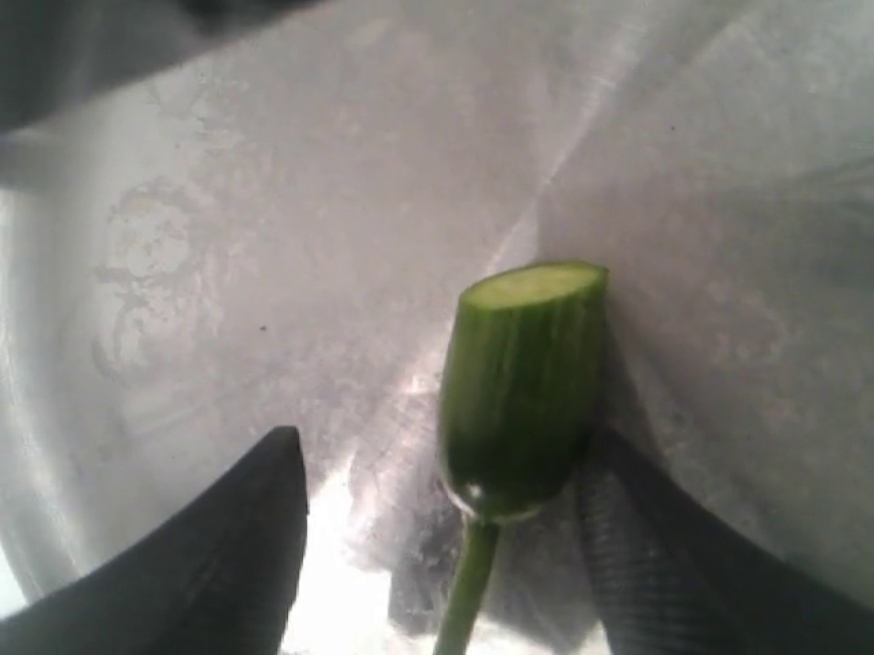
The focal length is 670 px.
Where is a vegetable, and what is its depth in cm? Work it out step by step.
Position in the image: (523, 358)
Edges: (439, 449), (571, 466)
Apparent size = √((571 − 439)² + (466 − 449)²) = 133 px
Physical size ≈ 2.2 cm
Distance from the camera = focal length × physical size ÷ apparent size = 670 × 2.2 ÷ 133 = 11.1 cm
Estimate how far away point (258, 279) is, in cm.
14.7
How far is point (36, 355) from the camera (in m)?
0.155
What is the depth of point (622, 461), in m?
0.105
